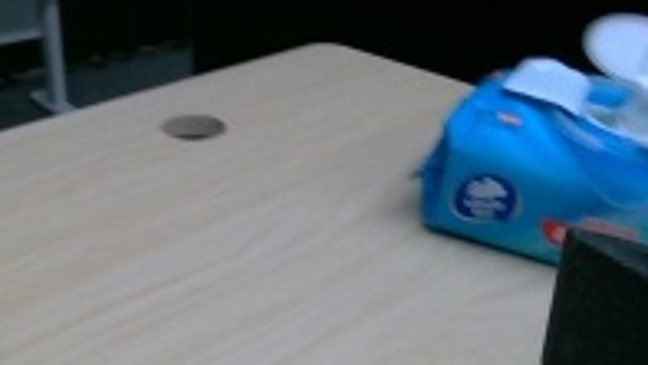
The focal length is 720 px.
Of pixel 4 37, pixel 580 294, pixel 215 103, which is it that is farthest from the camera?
pixel 4 37

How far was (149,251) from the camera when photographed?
389mm

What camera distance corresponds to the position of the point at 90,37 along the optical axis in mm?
2244

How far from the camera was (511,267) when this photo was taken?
0.411m

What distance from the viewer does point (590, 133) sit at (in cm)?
40.6

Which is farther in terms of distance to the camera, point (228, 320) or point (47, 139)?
point (47, 139)

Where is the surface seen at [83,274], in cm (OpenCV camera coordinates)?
(-12.8, 4.9, 36.4)

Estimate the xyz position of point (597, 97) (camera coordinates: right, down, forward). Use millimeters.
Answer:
(153, -48, 443)

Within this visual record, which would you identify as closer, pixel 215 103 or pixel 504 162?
pixel 504 162

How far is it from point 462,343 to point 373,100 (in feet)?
1.016

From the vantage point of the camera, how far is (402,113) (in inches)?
23.52

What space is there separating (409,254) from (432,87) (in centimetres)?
27.8

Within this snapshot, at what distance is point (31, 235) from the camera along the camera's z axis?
39.2 centimetres

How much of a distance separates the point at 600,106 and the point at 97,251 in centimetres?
29.4

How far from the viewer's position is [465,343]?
0.350 meters

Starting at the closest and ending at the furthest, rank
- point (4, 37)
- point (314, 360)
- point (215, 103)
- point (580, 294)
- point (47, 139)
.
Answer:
1. point (580, 294)
2. point (314, 360)
3. point (47, 139)
4. point (215, 103)
5. point (4, 37)

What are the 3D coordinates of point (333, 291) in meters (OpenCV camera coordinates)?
(0.004, 0.056, 0.375)

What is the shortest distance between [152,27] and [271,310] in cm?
217.2

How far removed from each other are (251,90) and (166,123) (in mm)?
100

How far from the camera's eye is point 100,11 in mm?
2229

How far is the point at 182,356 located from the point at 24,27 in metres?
1.940

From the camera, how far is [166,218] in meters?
0.422

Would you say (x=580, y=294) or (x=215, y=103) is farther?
(x=215, y=103)
